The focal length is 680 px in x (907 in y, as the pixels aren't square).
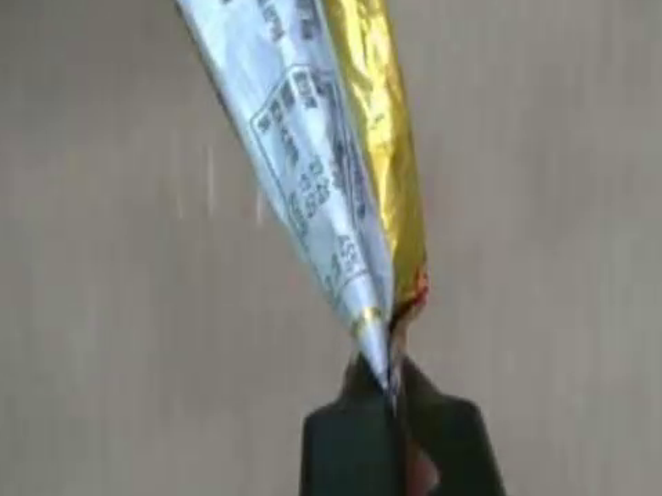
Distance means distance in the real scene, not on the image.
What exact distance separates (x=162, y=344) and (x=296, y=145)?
0.620 ft

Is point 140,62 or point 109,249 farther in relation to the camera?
point 140,62

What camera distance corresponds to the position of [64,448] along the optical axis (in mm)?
265

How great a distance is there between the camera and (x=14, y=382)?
0.28m

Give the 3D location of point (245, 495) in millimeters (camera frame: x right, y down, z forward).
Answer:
(-33, 72, 260)

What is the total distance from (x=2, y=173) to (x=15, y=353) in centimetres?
8.4

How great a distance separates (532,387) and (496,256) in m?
0.06

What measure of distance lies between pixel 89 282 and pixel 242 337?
0.240 ft

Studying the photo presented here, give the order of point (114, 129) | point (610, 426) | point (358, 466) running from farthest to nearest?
point (114, 129) → point (610, 426) → point (358, 466)

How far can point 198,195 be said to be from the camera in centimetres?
33.7

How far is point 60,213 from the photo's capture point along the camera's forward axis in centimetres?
32.6

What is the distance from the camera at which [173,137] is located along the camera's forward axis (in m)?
0.36

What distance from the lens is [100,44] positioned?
1.281 feet

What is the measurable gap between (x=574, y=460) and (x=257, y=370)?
0.14 metres

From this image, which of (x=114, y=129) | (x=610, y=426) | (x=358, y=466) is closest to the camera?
(x=358, y=466)

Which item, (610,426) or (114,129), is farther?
(114,129)

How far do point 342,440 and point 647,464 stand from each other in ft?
0.71

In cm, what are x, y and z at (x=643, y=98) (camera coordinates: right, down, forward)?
(18.0, -6.4, 39.7)

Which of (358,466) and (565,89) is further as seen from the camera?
(565,89)

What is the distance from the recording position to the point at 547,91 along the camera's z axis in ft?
1.29

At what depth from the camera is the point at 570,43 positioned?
0.42 m

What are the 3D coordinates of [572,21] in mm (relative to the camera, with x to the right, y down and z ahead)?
(150, -105, 430)

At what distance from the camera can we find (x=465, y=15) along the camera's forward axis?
1.398 feet
